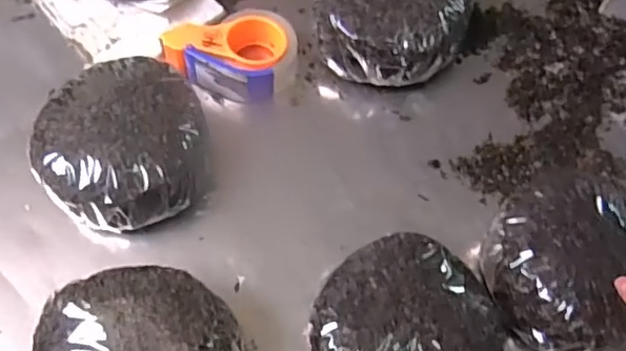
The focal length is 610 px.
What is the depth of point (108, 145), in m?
0.657
